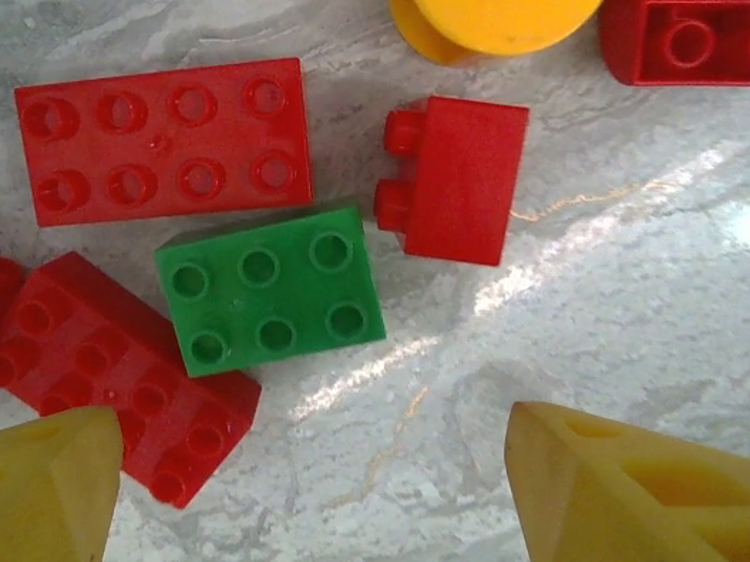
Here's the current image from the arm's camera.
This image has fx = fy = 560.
<question>In which horizontal direction in the image should the gripper be moved to line up with the red studded plastic brick located at (692,12)?
(A) right
(B) left</question>
<answer>(A) right</answer>
<question>Which is it in the photo: is the green six-stud plastic brick located at (268,289) to the left or to the right of the red studded plastic brick located at (692,12)?
(A) left
(B) right</question>
<answer>(A) left</answer>
<question>I need the image direction: is the red studded plastic brick located at (692,12) up or down from the green six-stud plastic brick located at (268,289) in this shot?
(A) down
(B) up</question>
<answer>(B) up</answer>
